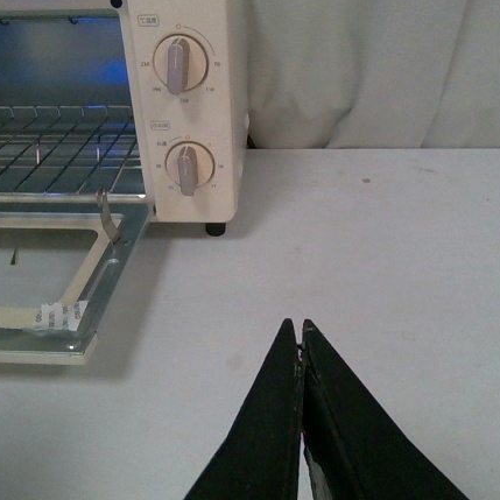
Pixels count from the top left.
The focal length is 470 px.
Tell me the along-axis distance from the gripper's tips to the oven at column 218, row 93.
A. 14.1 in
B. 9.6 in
B. 9.6 in
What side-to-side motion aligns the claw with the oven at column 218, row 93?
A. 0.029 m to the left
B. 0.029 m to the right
A. 0.029 m to the left
